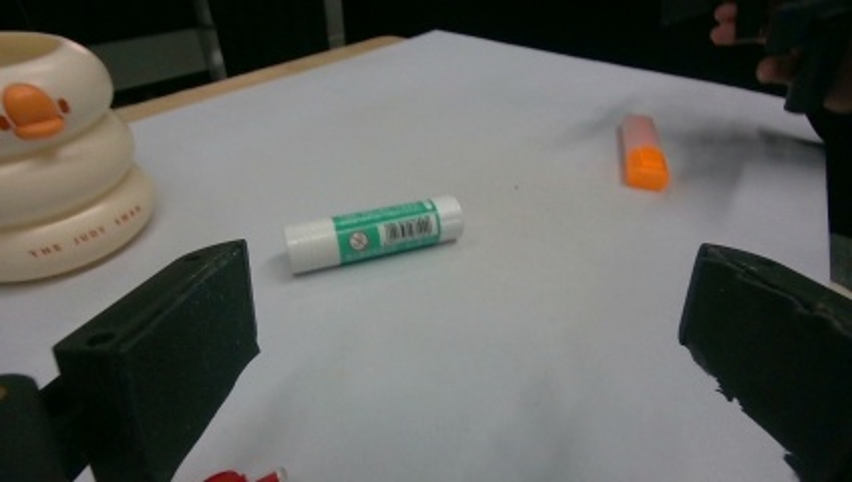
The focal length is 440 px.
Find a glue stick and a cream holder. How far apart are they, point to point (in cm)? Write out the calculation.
Glue stick: at (372, 233), depth ≈ 22.8 cm
Cream holder: at (61, 159), depth ≈ 19.8 cm
Gap in the image plane ≈ 14.3 cm
Depth gap = 22.8 - 19.8 = 3.0 cm
Straight-line distance = √(gap in the image plane² + depth gap²) = √(14.3² + 3.0²) = 14.6 cm
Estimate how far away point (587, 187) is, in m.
0.31
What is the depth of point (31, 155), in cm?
18.9
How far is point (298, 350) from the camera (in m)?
0.19
